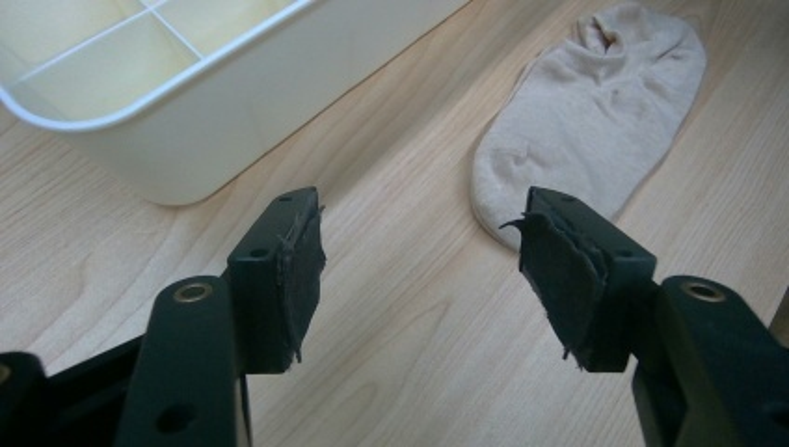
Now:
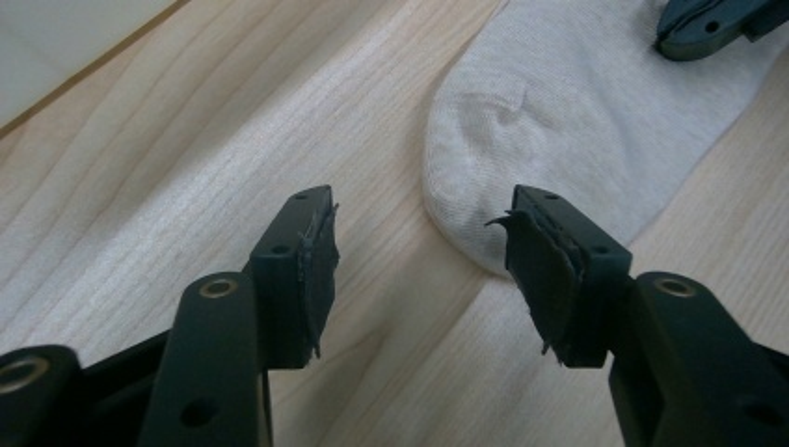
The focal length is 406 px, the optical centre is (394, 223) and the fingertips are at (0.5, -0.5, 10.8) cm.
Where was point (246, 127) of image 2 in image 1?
[360, 182]
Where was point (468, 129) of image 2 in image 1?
[497, 168]
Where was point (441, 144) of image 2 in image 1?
[483, 177]
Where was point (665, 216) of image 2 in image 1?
[621, 217]
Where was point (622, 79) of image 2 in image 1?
[585, 137]
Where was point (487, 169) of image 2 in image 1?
[510, 191]
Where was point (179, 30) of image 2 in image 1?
[321, 126]
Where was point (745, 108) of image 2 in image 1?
[666, 152]
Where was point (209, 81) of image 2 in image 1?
[338, 155]
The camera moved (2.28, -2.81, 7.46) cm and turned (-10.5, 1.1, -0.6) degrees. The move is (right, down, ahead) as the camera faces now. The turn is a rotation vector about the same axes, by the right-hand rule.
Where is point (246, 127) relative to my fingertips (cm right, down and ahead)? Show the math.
Match in image 1: (360, 182)
Lens distortion: small
With the camera's turn undone = (360, 182) rotated by (10.5, -1.1, 0.6) degrees = (352, 104)
Disparity in x = 352 − 246 = 106 px
Pixels from centre = 352 − 394 = -42 px
Depth = (focal length × move right − pixels from centre × move ahead) ÷ disparity = (406 × 2.28 − (-42) × 7.46) ÷ 106 = (925.68 − (-313.32)) ÷ 106 = 1239 ÷ 106 = 11.7 cm
Right of the camera = (x − centre x) × depth ÷ focal length = (246 − 394) × 11.7 ÷ 406 = -4.3 cm
Down from the camera = (y − centre y) × depth ÷ focal length = (127 − 223) × 11.7 ÷ 406 = -2.8 cm
From the fingertips = (right, down, depth) − fingertips = (-4.3, -2.8, 11.7) − (0.5, -0.5, 10.8) = (-4.8, -2.3, 0.9) cm
Between the fingers? no
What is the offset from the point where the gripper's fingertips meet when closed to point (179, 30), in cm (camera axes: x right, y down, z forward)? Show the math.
Match in image 1: (321, 126)
Lens distortion: small
With the camera's turn undone = (321, 126) rotated by (10.5, -1.1, 0.6) degrees = (309, 41)
Disparity in x = 309 − 179 = 130 px
Pixels from centre = 309 − 394 = -85 px
Depth = (focal length × move right − pixels from centre × move ahead) ÷ disparity = (406 × 2.28 − (-85) × 7.46) ÷ 130 = (925.68 − (-634.1)) ÷ 130 = 1559.78 ÷ 130 = 12.0 cm
Right of the camera = (x − centre x) × depth ÷ focal length = (179 − 394) × 12.0 ÷ 406 = -6.4 cm
Down from the camera = (y − centre y) × depth ÷ focal length = (30 − 223) × 12.0 ÷ 406 = -5.7 cm
From the fingertips = (right, down, depth) − fingertips = (-6.4, -5.7, 12.0) − (0.5, -0.5, 10.8) = (-6.9, -5.2, 1.2) cm
Between the fingers? no
